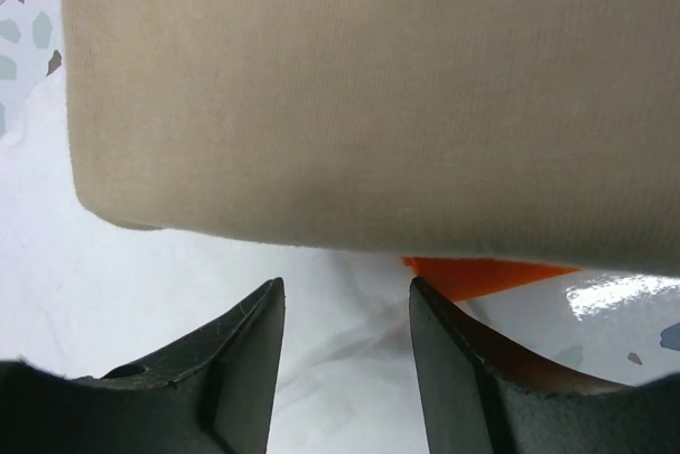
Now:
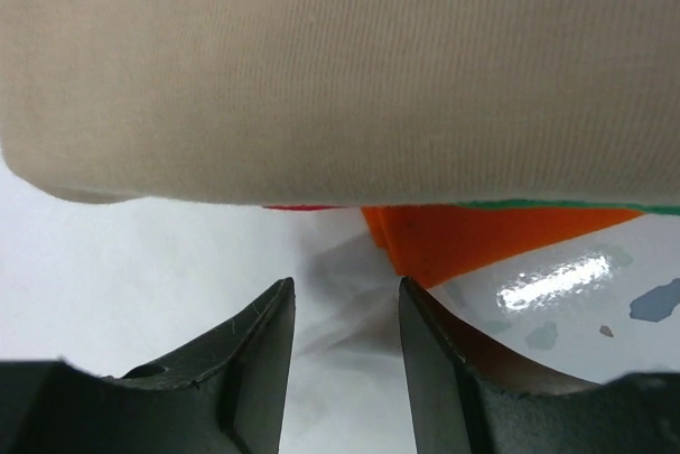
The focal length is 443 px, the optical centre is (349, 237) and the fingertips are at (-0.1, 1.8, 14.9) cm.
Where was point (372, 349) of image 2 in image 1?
[398, 357]
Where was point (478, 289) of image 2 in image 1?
[503, 309]
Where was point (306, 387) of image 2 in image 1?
[336, 390]
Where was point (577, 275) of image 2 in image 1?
[605, 300]
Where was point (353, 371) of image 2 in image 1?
[379, 377]
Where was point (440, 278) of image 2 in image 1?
[464, 295]
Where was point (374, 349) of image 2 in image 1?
[399, 357]
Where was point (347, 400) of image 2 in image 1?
[374, 404]
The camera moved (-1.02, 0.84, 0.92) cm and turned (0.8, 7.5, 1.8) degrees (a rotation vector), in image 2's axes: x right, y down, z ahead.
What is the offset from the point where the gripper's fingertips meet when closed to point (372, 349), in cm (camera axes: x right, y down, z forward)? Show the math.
Match in image 1: (398, 357)
Lens distortion: small
With the camera's turn undone = (398, 357) rotated by (-0.8, -7.5, -1.8) degrees = (344, 362)
Shift in x = 344 - 372 = -28 px
Pixels from centre = 344 - 349 = -5 px
Depth = (focal length * move right - pixels from centre * move ahead) / shift = (443 * (-1.02) - (-5) * 0.92) / (-28) = (-451.86 - (-4.6)) / (-28) = -447.26 / (-28) = 16.0 cm
Right of the camera = (x - centre x) * depth / focal length = (372 - 349) * 16.0 / 443 = 0.8 cm
Down from the camera = (y - centre y) * depth / focal length = (349 - 237) * 16.0 / 443 = 4.0 cm
Offset = (right, down, depth) - fingertips = (0.8, 4.0, 16.0) - (-0.1, 1.8, 14.9) = (0.9, 2.2, 1.1) cm
Between the fingers? no
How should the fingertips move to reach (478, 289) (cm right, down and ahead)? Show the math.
Match in image 1: (503, 309)
Lens distortion: small
With the camera's turn undone = (503, 309) rotated by (-0.8, -7.5, -1.8) degrees = (443, 309)
Shift in x = 443 - 478 = -35 px
Pixels from centre = 443 - 349 = 94 px
Depth = (focal length * move right - pixels from centre * move ahead) / shift = (443 * (-1.02) - 94 * 0.92) / (-35) = (-451.86 - 86.48) / (-35) = -538.34 / (-35) = 15.4 cm
Right of the camera = (x - centre x) * depth / focal length = (478 - 349) * 15.4 / 443 = 4.5 cm
Down from the camera = (y - centre y) * depth / focal length = (289 - 237) * 15.4 / 443 = 1.8 cm
Offset = (right, down, depth) - fingertips = (4.5, 1.8, 15.4) - (-0.1, 1.8, 14.9) = (4.6, 0.0, 0.5) cm
Between the fingers? maybe
